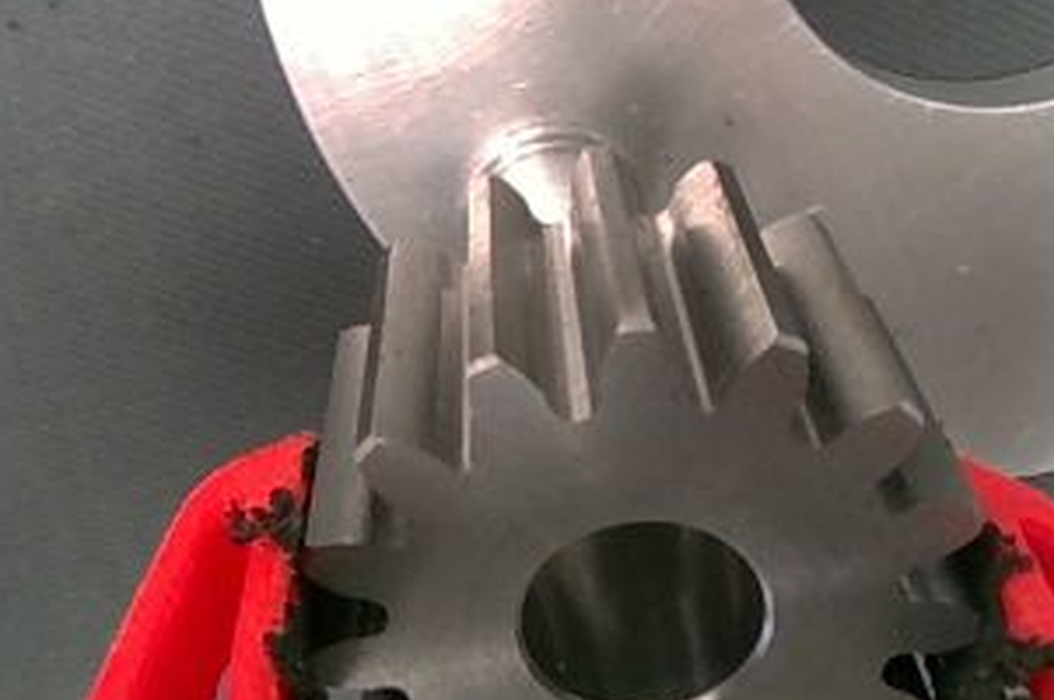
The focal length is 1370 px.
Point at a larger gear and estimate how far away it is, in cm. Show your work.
Pixel: (646, 495)
Edge pixels: (318, 490), (975, 514)
Size in pixels = sqrt((975 - 318)**2 + (514 - 490)**2) = 657 px
Real size ~ 3.9 cm
Depth = focal length * real size / size in pixels = 1370 * 3.9 / 657 = 8.1 cm
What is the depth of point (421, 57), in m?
0.12
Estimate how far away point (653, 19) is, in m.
0.12
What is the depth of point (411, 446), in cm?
7.7
